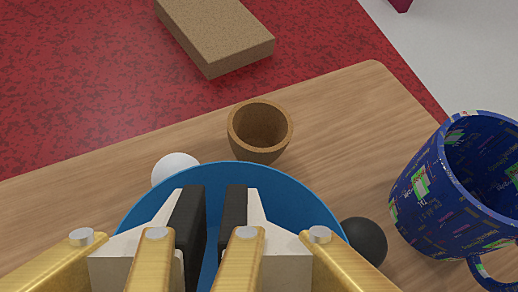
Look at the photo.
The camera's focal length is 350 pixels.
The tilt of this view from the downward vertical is 34°.
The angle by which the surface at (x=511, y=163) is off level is 89°.
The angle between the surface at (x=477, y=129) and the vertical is 0°.
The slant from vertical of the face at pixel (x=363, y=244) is 67°.
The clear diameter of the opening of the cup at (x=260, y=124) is 4.8 cm.
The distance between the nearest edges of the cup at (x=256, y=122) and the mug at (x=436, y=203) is 10.0 cm.
